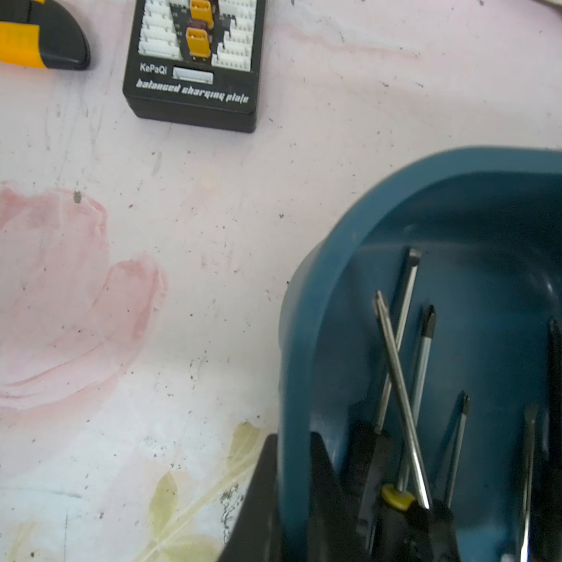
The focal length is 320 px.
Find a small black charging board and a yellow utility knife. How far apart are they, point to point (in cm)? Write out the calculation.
Small black charging board: pixel (194, 53), depth ~ 16.4 cm
Yellow utility knife: pixel (19, 32), depth ~ 15.8 cm
Offset across the image ~ 8.6 cm
Depth offset = 16.4 - 15.8 = 0.6 cm
Distance = sqrt(offset across the image**2 + depth offset**2) = sqrt(8.6**2 + 0.6**2) = 8.6 cm
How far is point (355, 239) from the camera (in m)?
0.07
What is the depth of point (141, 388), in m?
0.16
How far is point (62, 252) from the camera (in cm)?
16.1
